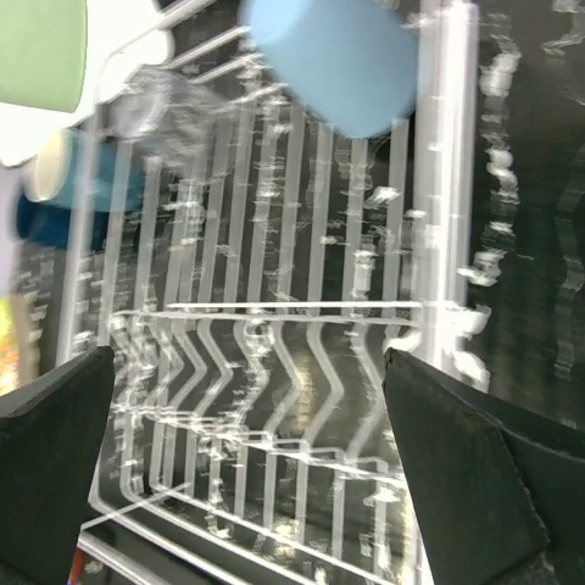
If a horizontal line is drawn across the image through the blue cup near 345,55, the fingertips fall below it.
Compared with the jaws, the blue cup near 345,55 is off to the right.
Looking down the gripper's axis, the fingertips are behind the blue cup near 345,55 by 197 mm.
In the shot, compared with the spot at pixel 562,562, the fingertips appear higher.
